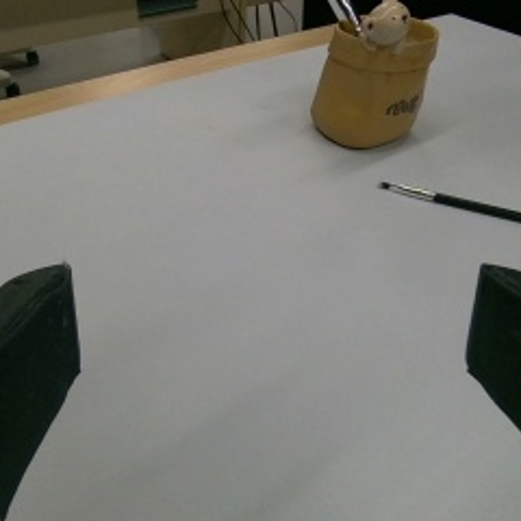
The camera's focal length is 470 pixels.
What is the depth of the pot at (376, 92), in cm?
35.7
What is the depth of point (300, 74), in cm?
47.2
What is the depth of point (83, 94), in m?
0.47
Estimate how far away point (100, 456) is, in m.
0.19
